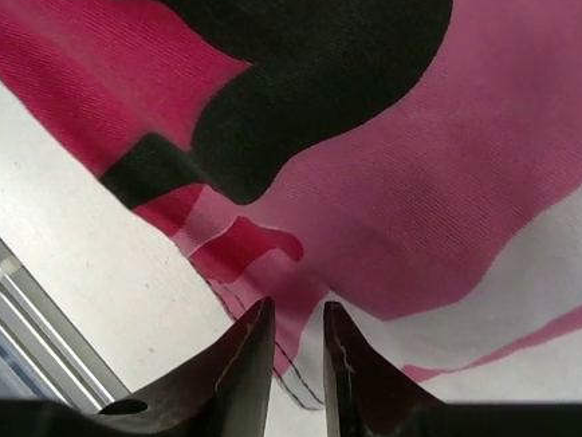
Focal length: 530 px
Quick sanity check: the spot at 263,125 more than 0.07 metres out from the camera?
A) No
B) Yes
B) Yes
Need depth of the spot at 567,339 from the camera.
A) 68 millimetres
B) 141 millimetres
B) 141 millimetres
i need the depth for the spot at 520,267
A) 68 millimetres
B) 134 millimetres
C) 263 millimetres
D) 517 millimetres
B) 134 millimetres
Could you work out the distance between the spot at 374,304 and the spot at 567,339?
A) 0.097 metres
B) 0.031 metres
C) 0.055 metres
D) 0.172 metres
C) 0.055 metres
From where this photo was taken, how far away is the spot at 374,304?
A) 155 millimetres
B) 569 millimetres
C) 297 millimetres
A) 155 millimetres
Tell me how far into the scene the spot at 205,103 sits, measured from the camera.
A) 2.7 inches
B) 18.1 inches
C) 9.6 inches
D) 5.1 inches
D) 5.1 inches
